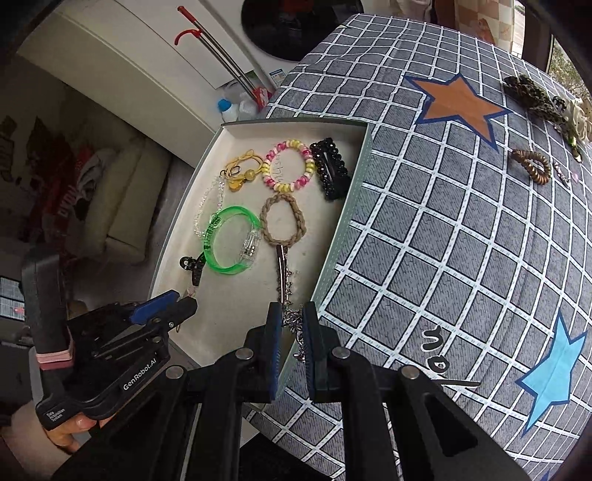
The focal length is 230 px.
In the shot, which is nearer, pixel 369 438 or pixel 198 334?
pixel 369 438

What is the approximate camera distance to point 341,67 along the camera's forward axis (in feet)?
0.861

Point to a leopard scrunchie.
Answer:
(529, 96)

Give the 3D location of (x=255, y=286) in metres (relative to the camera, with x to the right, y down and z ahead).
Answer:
(-0.036, 0.035, 0.235)

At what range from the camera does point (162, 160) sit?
1138 mm

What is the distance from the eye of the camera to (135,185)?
37.05 inches

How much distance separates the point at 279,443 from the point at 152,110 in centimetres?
108.7

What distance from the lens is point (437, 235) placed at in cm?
17.6

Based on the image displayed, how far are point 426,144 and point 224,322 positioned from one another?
0.988 ft

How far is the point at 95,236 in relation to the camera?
744mm

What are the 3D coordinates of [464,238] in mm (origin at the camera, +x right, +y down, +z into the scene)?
(160, -13, 163)

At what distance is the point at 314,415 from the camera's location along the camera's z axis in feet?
0.590

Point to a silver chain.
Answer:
[301,346]

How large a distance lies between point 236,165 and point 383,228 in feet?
0.668

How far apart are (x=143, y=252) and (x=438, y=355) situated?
130.8cm

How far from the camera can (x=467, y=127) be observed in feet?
0.577

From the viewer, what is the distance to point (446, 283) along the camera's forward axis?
0.164 m

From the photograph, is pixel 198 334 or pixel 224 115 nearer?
pixel 198 334

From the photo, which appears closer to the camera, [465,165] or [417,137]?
[465,165]

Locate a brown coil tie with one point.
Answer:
[532,167]
